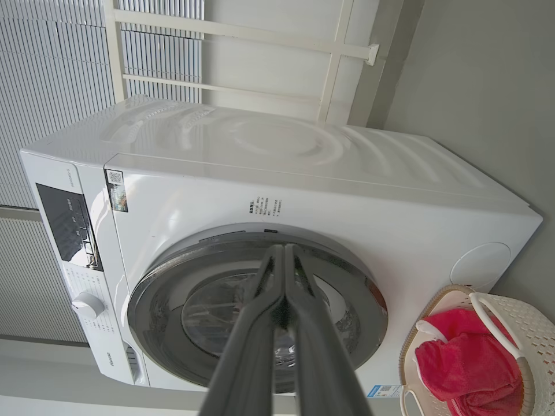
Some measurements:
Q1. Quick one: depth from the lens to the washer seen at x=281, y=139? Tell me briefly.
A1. About 0.61 m from the camera.

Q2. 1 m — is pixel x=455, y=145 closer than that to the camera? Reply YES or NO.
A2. YES

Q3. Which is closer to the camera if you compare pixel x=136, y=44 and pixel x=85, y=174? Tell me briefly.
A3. Pixel x=85, y=174, I think.

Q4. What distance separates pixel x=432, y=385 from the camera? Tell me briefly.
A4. It's roughly 0.40 m from the lens.

